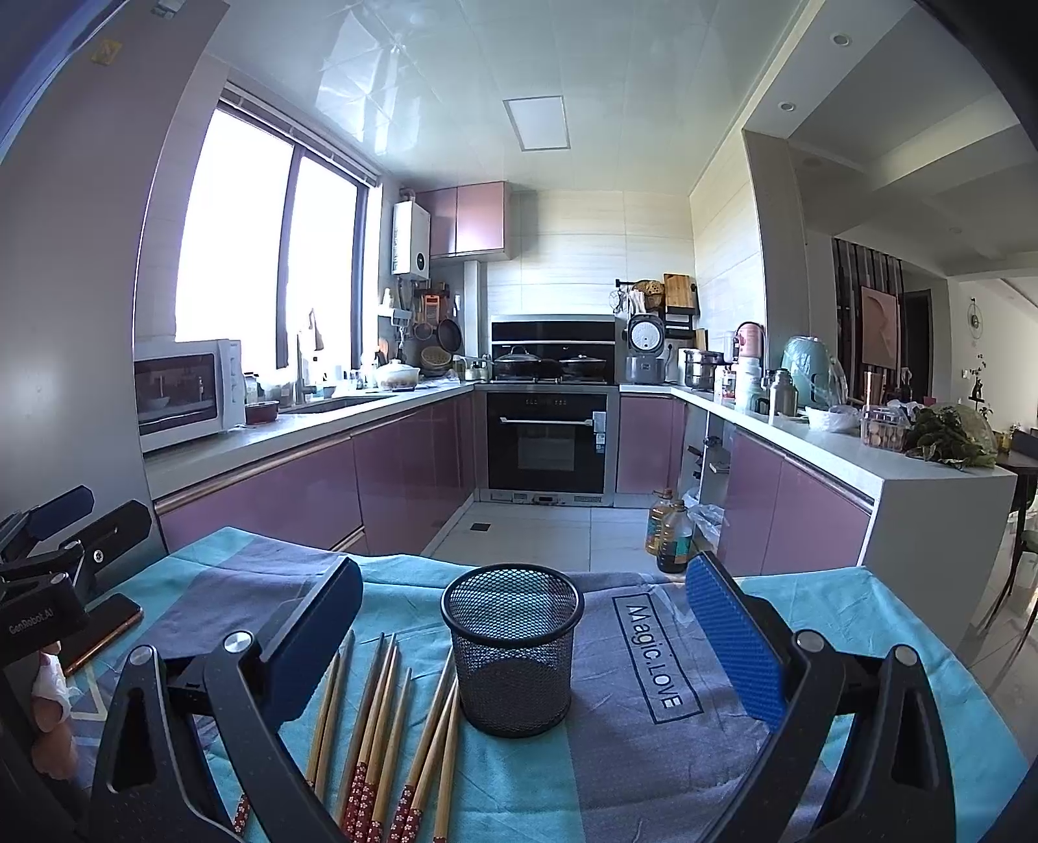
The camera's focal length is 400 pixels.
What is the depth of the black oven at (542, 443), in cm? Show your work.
True span ≈ 85.5 cm
Edge pixels: (480, 443), (616, 445)
Span in pixels = √((616 − 480)² + (445 − 443)²) = 136 px
Depth = focal length × true span / span in pixels = 400 × 85.5 / 136 = 251.5 cm
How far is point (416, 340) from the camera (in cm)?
272.0
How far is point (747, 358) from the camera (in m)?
1.565
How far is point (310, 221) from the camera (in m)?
1.664
